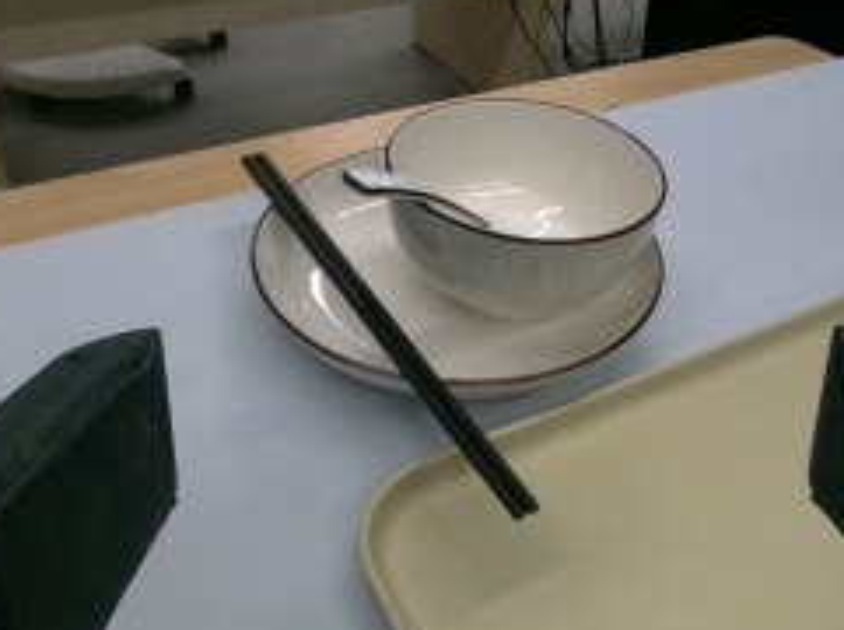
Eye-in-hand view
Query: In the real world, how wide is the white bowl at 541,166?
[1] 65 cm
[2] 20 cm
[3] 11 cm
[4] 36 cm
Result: 3
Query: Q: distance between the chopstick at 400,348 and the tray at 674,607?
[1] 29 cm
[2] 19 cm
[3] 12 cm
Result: 3
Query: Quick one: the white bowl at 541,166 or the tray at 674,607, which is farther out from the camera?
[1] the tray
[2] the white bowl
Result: 2
